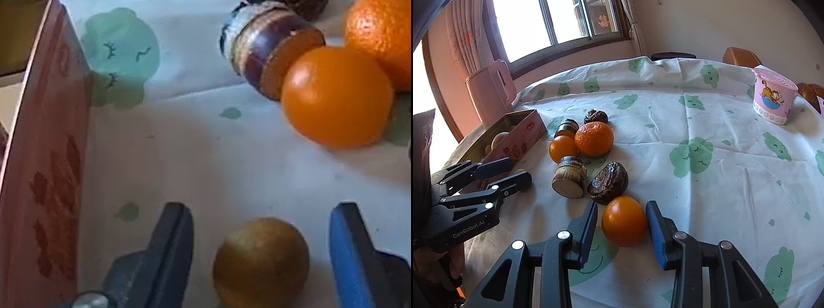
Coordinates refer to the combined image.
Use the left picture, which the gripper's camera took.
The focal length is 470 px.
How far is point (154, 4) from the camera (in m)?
0.241
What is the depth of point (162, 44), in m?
0.215
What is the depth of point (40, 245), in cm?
12.1
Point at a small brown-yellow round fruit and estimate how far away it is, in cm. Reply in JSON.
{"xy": [262, 268], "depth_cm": 11.7}
